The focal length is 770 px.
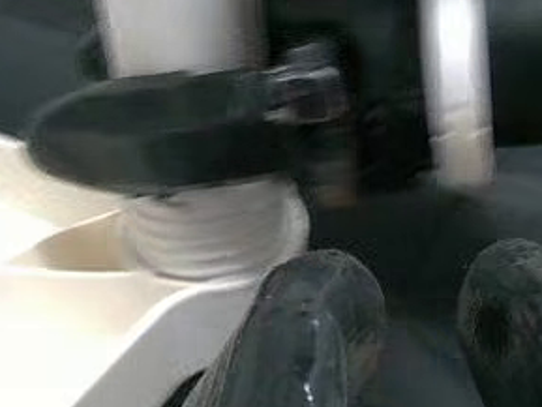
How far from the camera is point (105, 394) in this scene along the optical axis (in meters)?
0.179

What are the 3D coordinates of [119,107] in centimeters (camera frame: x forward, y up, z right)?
(16.7, 2.0, -3.2)

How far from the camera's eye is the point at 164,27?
173 millimetres

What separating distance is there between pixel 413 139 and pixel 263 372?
0.112 meters

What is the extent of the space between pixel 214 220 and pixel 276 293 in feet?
0.345

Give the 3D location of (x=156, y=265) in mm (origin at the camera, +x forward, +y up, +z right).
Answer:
(202, -16, -29)

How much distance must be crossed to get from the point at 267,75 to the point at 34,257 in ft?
0.324

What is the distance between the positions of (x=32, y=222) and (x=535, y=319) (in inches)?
7.86

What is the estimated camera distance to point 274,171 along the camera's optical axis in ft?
0.569

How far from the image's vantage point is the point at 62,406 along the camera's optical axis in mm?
169

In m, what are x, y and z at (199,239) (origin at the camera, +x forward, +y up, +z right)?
(0.192, -0.009, -0.017)

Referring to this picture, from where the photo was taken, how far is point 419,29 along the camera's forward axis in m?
0.163

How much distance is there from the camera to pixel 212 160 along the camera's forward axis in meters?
0.165

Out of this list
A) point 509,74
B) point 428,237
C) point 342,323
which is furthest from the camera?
point 428,237

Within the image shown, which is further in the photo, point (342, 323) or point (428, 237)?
point (428, 237)

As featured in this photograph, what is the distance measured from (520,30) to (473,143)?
2.6 cm

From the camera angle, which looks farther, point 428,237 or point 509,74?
point 428,237

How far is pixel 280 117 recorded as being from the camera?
163 millimetres

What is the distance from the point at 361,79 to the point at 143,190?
5.4 cm

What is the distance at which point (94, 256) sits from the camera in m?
0.227

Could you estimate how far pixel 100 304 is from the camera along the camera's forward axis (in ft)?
0.688

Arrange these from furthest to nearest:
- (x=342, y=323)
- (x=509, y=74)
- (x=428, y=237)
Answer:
1. (x=428, y=237)
2. (x=509, y=74)
3. (x=342, y=323)

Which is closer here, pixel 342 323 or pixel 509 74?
pixel 342 323
